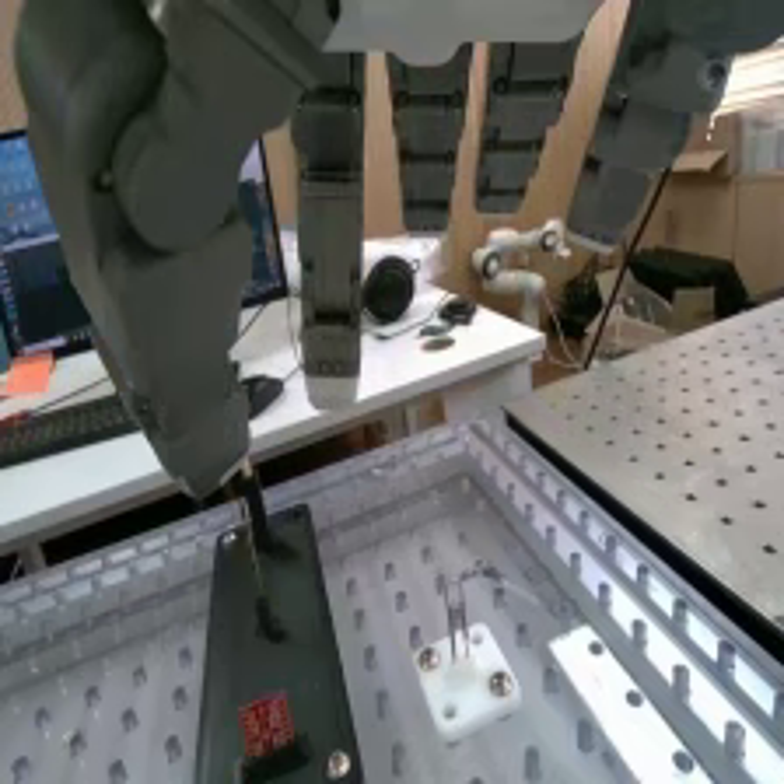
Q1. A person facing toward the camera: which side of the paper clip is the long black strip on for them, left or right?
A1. right

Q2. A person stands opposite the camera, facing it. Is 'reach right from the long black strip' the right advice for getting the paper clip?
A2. no

